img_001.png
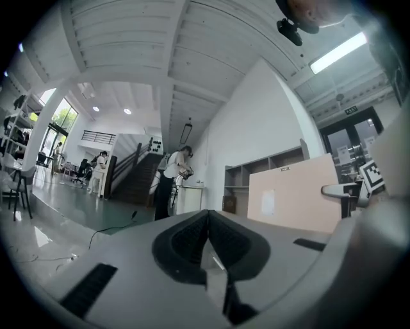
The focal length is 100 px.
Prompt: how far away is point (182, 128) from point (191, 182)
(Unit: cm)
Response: 182 centimeters.

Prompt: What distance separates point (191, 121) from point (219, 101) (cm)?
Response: 105 centimeters.

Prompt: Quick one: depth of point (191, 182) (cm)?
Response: 321 centimeters.

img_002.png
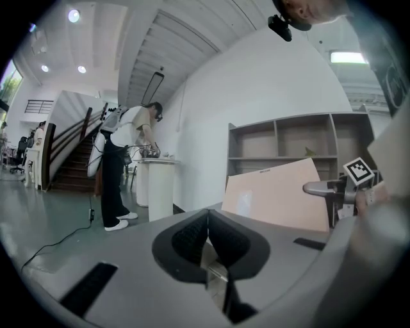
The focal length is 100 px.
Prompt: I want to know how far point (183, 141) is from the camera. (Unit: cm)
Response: 137 centimeters.

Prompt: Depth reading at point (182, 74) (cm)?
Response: 152 centimeters.

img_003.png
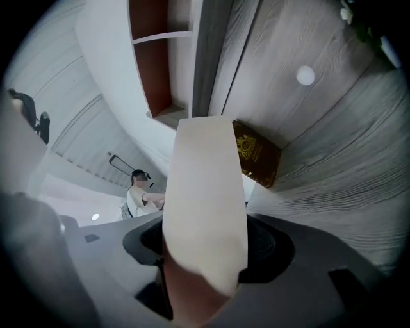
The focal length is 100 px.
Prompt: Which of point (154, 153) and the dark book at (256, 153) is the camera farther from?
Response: Point (154, 153).

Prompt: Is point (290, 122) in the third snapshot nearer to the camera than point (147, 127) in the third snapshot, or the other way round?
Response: Point (290, 122) in the third snapshot.

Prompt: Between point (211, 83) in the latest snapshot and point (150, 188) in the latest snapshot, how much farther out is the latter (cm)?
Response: 291 centimeters.

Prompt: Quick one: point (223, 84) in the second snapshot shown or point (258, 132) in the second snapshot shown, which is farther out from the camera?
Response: Point (223, 84) in the second snapshot shown.

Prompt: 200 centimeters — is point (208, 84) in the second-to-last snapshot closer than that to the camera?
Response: Yep.

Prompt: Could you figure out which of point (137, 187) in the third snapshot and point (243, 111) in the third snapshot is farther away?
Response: Point (137, 187) in the third snapshot.

